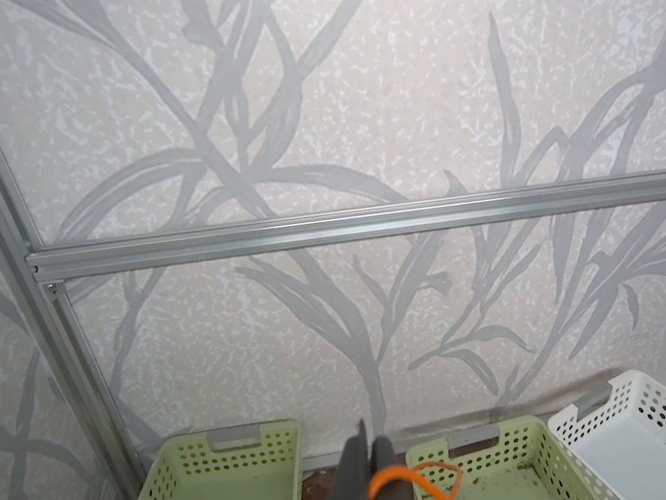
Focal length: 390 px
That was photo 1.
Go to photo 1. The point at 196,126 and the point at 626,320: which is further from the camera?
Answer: The point at 626,320.
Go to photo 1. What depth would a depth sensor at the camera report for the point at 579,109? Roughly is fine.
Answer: Approx. 468 mm.
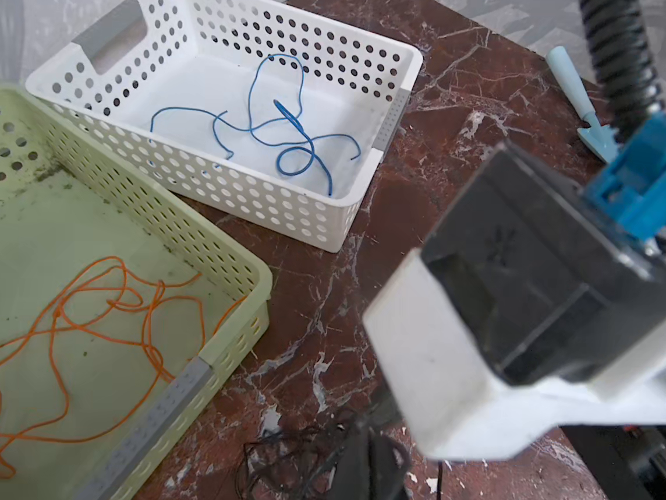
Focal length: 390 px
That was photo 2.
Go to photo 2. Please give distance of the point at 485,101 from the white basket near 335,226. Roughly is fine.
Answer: Approx. 292 mm.
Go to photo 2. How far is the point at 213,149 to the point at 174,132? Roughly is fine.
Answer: Approx. 48 mm.
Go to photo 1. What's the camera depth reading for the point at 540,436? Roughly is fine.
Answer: Approx. 555 mm.
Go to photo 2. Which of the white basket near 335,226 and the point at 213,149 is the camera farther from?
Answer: The point at 213,149.
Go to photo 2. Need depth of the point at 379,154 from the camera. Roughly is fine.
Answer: Approx. 315 mm.
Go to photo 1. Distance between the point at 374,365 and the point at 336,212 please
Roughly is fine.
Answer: Approx. 255 mm.
